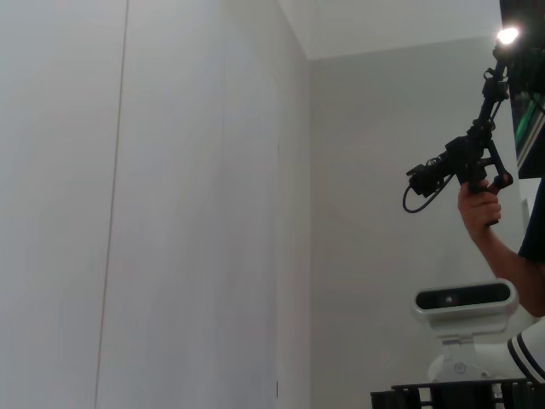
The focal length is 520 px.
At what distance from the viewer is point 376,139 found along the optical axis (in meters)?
1.75

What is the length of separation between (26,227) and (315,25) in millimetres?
1601

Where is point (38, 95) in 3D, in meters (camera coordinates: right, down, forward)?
(-0.252, -0.124, 0.579)

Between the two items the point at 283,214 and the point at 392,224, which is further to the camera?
the point at 392,224

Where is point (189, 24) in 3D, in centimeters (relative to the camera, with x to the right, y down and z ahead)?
(-14.1, -33.5, 95.6)

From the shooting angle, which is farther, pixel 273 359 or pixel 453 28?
pixel 453 28

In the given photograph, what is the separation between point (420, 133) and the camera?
1722 millimetres

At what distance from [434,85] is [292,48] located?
19.64 inches

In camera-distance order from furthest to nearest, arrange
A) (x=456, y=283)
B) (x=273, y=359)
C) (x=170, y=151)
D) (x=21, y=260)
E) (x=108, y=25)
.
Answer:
1. (x=456, y=283)
2. (x=273, y=359)
3. (x=170, y=151)
4. (x=108, y=25)
5. (x=21, y=260)

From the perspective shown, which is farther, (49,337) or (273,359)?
(273,359)

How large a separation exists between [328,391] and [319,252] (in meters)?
0.43

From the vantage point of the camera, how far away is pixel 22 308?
21.10 inches

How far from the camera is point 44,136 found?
1.913ft

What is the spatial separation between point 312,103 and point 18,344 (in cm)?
147.5

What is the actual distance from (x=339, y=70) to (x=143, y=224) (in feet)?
4.23

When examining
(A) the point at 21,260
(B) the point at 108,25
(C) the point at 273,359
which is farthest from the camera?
(C) the point at 273,359

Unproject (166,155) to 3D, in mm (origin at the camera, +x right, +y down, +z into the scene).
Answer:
(-162, -83, 837)

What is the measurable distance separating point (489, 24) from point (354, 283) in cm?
98.4

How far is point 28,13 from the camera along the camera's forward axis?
574mm

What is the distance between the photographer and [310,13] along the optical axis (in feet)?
6.38

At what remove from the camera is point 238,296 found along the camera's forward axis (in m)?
1.08

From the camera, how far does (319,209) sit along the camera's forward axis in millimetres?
1737

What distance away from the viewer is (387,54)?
5.998ft
